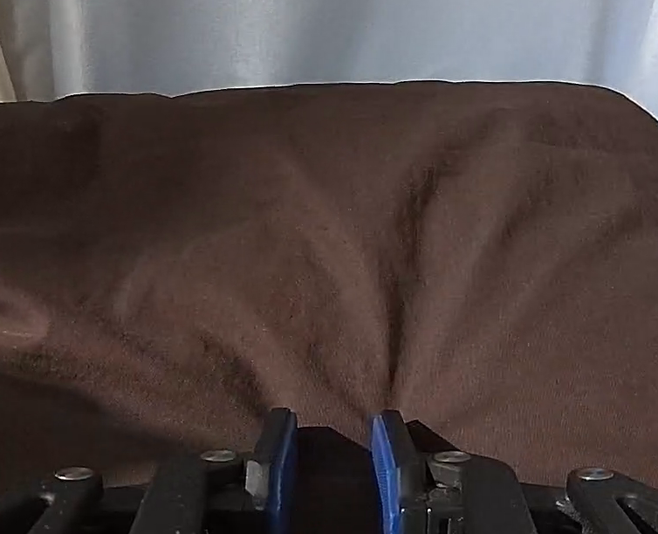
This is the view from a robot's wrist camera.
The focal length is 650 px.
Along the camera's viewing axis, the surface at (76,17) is 13 inches out.
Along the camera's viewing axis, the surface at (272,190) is 7 inches out.
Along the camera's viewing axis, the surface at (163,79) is 14 inches out.
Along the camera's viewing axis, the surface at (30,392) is 6 inches out.
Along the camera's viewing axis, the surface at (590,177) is 8 inches out.
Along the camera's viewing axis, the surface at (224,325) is 6 inches out.
